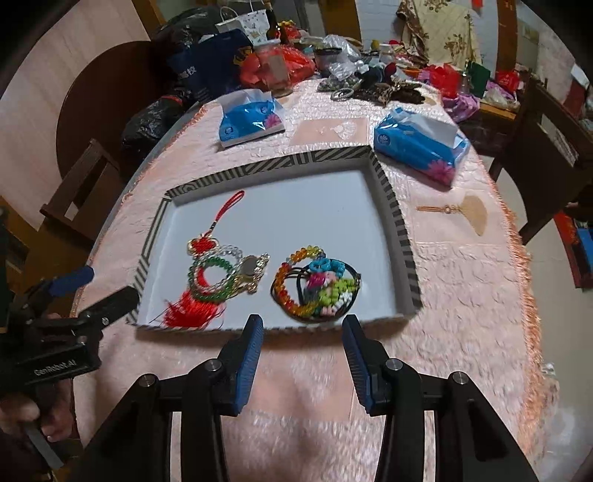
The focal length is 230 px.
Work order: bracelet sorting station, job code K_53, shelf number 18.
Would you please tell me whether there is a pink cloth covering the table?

Yes, a pink cloth covers the table.

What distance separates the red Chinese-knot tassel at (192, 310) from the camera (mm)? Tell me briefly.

245 millimeters, roughly.

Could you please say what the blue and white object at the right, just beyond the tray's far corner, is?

A blue pack of tissues

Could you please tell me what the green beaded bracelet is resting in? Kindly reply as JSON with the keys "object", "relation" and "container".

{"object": "green beaded bracelet", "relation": "in", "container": "shallow tray with a striped rim"}

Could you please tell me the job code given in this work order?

The job code is K_53.

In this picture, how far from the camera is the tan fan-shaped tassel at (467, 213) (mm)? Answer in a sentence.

That's 229 millimeters.

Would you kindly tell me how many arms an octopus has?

An octopus has eight arms.

